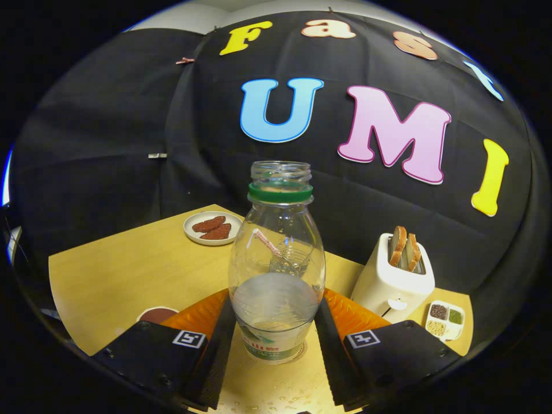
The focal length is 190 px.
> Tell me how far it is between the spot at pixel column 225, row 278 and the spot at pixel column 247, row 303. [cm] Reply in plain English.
Roughly 35.4cm in a straight line.
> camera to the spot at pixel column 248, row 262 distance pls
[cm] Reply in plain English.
About 9.4cm.
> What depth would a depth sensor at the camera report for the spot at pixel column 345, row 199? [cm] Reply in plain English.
Its depth is about 57.4cm.
